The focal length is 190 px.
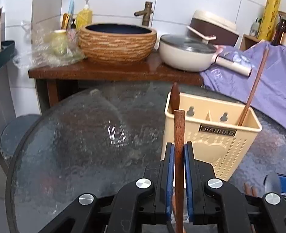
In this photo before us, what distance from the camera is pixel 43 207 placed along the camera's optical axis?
26.2 cm

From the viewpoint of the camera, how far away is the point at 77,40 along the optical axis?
0.843 metres

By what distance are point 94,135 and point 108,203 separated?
36.5 centimetres

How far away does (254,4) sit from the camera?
3.285 feet

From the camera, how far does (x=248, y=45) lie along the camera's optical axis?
44.30 inches

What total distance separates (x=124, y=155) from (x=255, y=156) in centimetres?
31.8

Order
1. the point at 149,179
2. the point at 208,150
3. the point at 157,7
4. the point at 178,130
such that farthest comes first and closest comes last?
the point at 157,7, the point at 208,150, the point at 178,130, the point at 149,179

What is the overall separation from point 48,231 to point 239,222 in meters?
0.071

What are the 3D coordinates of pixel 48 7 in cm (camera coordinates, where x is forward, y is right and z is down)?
(76.2, -52.6, -53.4)

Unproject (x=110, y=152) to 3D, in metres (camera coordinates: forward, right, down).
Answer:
(0.393, -0.072, 0.077)

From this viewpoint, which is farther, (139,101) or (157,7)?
(157,7)

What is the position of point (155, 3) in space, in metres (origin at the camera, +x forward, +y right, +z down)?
(0.996, 0.047, -0.688)

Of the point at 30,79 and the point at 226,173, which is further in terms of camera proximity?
the point at 30,79

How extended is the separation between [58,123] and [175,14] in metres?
0.983

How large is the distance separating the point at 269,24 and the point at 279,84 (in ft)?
1.674

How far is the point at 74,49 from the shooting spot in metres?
0.772

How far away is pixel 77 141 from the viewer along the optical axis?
1.335 ft

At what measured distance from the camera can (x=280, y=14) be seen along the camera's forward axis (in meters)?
0.849

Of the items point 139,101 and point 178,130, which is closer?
point 178,130

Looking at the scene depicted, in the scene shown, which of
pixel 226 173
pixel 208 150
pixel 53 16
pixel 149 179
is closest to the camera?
pixel 149 179

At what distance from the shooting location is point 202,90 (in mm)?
694

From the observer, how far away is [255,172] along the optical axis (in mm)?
354

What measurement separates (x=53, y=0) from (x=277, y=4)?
140.2 cm
